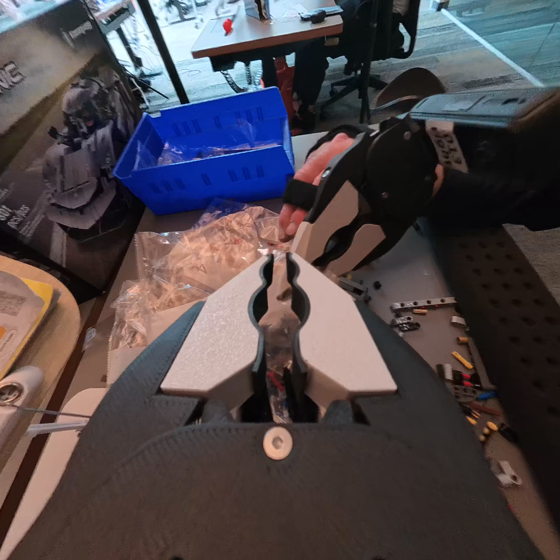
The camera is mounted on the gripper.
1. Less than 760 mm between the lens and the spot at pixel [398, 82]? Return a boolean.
true
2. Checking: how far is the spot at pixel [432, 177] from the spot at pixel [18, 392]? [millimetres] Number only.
307
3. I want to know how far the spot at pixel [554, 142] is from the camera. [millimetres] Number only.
104
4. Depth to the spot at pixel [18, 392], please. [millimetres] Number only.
128
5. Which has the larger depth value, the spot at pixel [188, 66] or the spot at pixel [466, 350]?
spot at pixel [188, 66]
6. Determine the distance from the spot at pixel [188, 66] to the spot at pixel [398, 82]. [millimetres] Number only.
3731
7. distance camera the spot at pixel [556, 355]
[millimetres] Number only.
233
